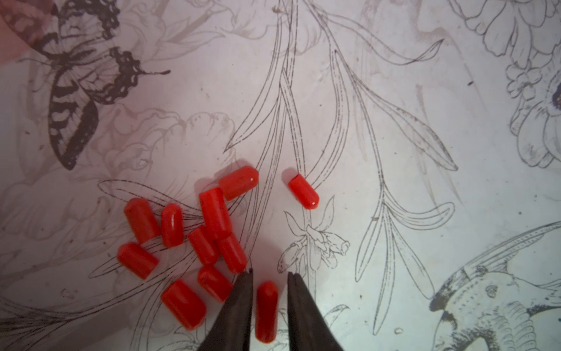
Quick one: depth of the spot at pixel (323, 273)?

Estimated at 10.4 cm.

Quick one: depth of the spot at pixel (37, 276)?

Estimated at 9.0 cm.

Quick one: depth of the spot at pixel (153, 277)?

Estimated at 9.5 cm.

